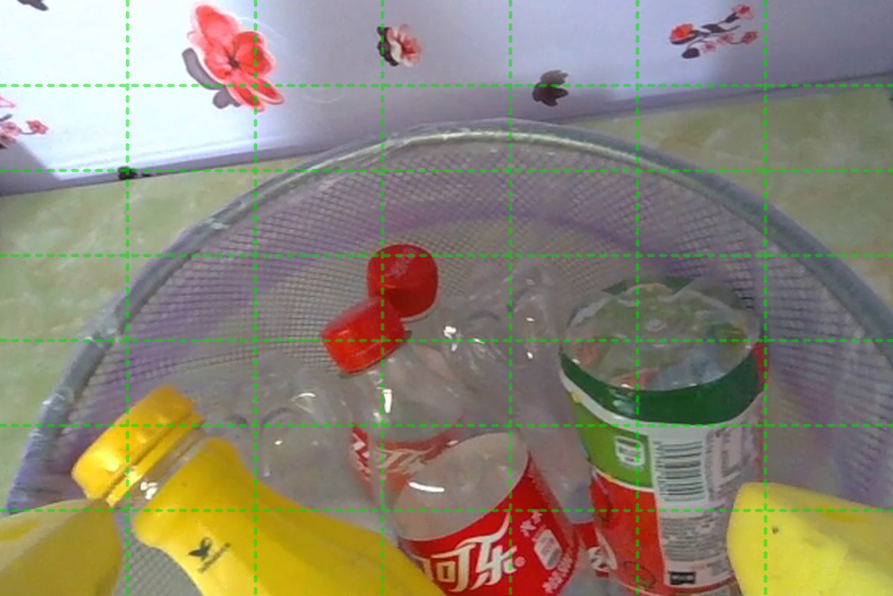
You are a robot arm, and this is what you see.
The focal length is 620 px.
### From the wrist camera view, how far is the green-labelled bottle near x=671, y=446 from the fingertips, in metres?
My estimate: 0.114 meters.

